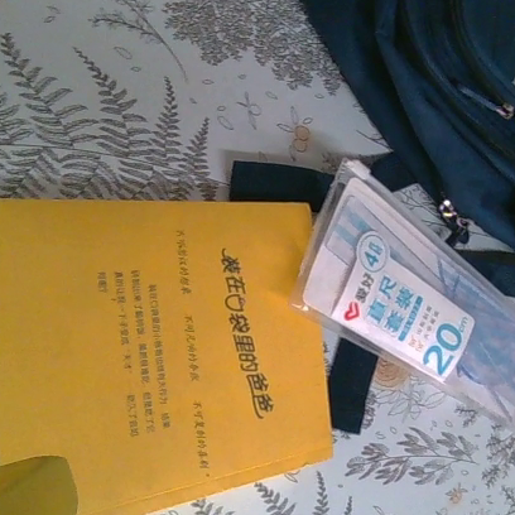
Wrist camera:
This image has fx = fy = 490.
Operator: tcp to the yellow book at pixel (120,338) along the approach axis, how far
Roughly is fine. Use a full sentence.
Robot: Moving straight along its axis, the tool tip reaches the level of the yellow book at pixel (120,338) after 118 millimetres.
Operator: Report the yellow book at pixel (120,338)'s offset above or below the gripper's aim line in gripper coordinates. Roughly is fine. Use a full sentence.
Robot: The TCP, moving up or down in the tool frame to center on the yellow book at pixel (120,338), needs to go 40 millimetres down.
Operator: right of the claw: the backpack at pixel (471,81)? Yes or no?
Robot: Yes
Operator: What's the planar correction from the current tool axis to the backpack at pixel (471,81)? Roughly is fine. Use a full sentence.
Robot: Aligning the claw with the backpack at pixel (471,81) in gripper coordinates takes 94 millimetres to the right and 60 millimetres up.
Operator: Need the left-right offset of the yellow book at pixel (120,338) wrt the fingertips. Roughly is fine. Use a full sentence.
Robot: The side-to-side move that centers the gripper on the yellow book at pixel (120,338) is 86 millimetres to the left.
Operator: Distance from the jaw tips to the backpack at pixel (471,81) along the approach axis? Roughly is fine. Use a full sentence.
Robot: Counting only the direction the gripper points, the backpack at pixel (471,81) is ahead of the jaw tips by 247 millimetres.
